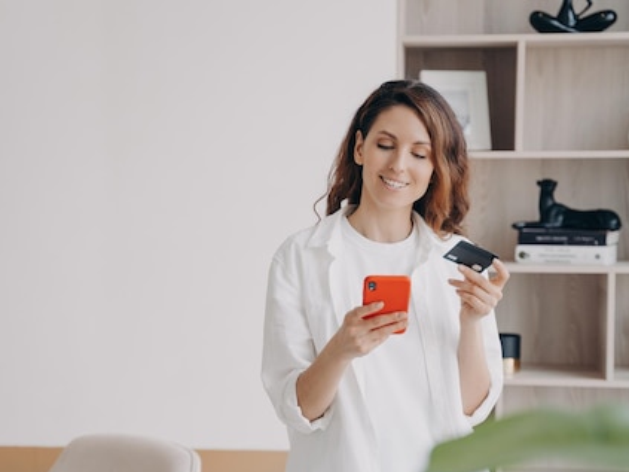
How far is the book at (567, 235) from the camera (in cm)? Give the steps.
Endpoints: (517, 235), (618, 238)
Actual span ≈ 29.7 cm
Span in the image = √((618 - 517)² + (238 - 235)²) = 101 px
Focal length ≈ 1120 px
Depth = focal length · actual span / span in the image = 1120 · 29.7 / 101 = 329.3 cm
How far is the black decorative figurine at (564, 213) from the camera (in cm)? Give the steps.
Endpoints: (513, 223), (621, 227)
Actual span ≈ 31.9 cm
Span in the image = √((621 - 513)² + (227 - 223)²) = 108 px
Depth = focal length · actual span / span in the image = 1120 · 31.9 / 108 = 330.8 cm
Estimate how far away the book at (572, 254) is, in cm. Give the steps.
Endpoints: (514, 254), (616, 254)
Actual span ≈ 30.0 cm
Span in the image = 616 - 514 = 102 px
Depth = focal length · actual span / span in the image = 1120 · 30.0 / 102 = 329.4 cm
